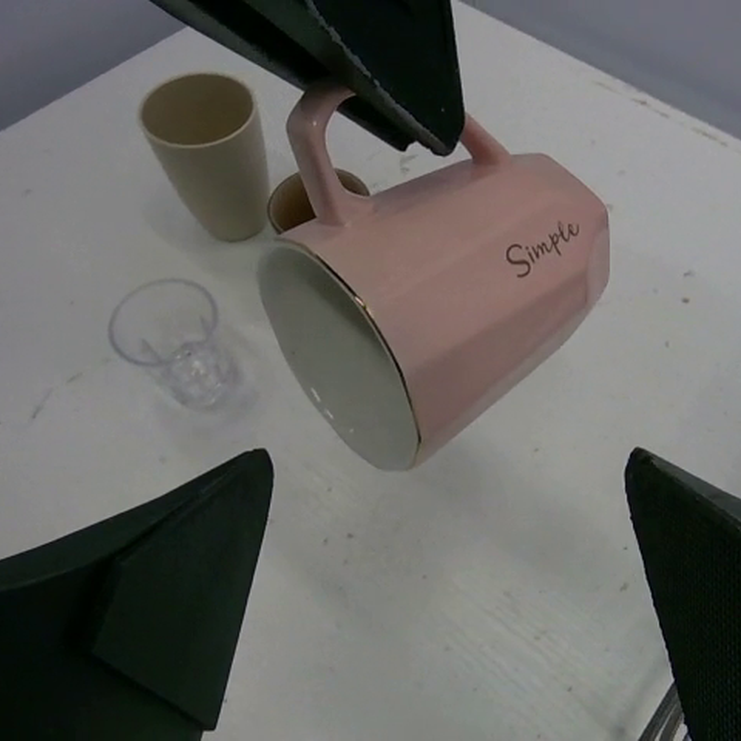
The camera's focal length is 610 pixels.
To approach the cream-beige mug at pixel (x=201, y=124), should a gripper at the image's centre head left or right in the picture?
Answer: left
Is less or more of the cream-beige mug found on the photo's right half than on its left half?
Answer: less
